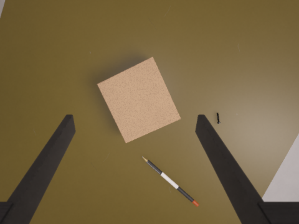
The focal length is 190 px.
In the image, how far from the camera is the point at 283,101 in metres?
0.343

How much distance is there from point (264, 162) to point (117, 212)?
0.290 metres

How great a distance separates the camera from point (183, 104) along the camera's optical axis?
343mm

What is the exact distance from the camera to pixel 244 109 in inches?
13.57

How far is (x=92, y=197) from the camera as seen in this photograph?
0.365 meters

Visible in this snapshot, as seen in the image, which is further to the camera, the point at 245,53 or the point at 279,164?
the point at 279,164

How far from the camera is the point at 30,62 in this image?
1.090ft

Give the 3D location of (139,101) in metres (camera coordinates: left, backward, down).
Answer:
(0.017, -0.300, -0.017)

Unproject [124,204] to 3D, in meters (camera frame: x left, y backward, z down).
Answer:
(0.050, -0.367, 0.182)

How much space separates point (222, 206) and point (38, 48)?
44.9 cm

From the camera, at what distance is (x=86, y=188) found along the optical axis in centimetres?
36.3

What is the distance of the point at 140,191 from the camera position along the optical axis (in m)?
0.364

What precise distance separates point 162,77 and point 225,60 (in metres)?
0.109

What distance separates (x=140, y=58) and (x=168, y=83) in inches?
2.63

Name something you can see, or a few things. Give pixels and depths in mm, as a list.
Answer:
- box [139, 100]: 300 mm
- pen [171, 182]: 354 mm

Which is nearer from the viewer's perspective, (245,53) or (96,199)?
(245,53)

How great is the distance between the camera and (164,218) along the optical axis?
37.1cm
